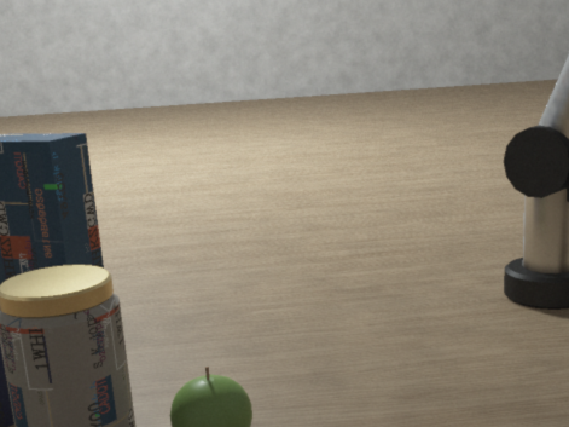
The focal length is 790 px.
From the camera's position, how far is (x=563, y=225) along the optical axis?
0.828 m

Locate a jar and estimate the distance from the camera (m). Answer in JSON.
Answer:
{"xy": [67, 375], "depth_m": 0.518}

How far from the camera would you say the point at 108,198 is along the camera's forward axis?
1.607 metres

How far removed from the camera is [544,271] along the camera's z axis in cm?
84.1

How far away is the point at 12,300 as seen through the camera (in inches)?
20.21

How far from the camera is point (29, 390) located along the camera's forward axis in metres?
0.522

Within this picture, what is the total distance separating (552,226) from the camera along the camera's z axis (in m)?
0.828

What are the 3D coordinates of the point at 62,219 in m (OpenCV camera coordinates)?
(-0.210, 0.006, 0.750)

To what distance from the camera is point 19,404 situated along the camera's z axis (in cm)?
53.0

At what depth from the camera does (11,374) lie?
0.529 meters
